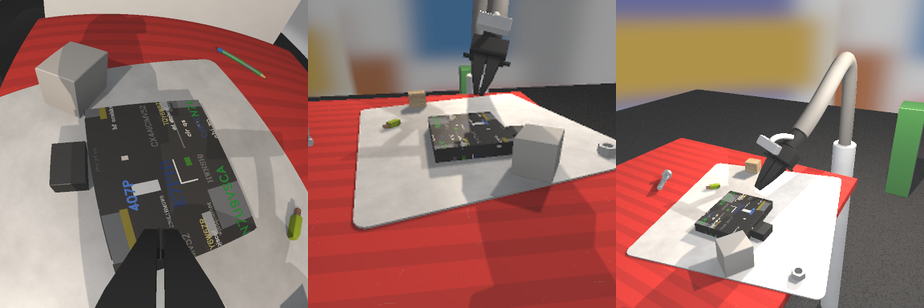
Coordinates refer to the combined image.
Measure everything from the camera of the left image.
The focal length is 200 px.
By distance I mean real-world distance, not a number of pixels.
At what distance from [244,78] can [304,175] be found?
0.21 m

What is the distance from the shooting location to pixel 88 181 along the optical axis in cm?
18.4

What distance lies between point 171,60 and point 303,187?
0.30m

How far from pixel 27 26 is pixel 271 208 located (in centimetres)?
170.4

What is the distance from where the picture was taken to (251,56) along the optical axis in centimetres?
39.8

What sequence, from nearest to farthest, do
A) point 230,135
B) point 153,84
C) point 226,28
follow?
point 230,135 → point 153,84 → point 226,28

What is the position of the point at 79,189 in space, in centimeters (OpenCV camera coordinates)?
(-7.0, 3.3, 17.4)

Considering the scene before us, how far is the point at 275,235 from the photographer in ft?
0.62

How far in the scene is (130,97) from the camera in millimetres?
247

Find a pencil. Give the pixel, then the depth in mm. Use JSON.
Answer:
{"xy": [241, 62], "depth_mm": 355}

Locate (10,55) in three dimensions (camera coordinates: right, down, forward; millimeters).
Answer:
(-976, -650, 964)

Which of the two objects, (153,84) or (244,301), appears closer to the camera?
(244,301)

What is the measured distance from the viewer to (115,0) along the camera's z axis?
42.1cm

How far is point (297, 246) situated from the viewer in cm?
18.4

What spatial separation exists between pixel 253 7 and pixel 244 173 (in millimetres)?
607

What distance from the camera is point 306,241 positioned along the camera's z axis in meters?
0.19

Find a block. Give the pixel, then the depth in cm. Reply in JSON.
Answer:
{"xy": [69, 167], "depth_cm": 16.6}

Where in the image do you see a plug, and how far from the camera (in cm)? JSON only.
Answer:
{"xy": [295, 225], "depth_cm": 18.4}

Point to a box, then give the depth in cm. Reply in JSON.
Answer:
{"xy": [163, 177], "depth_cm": 17.4}

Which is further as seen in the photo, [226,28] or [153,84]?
[226,28]

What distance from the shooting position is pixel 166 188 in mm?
170
